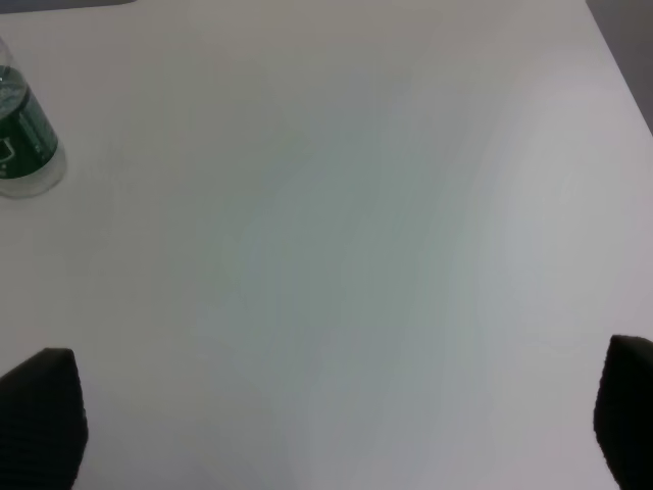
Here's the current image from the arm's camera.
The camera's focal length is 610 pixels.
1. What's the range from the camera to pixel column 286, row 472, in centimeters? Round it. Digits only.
29
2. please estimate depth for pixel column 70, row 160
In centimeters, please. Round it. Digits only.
41
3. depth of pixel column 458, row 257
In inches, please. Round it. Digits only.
14
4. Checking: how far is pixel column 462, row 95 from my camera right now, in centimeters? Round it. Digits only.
45
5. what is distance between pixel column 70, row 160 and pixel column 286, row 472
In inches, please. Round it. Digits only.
10
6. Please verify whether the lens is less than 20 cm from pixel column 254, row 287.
no
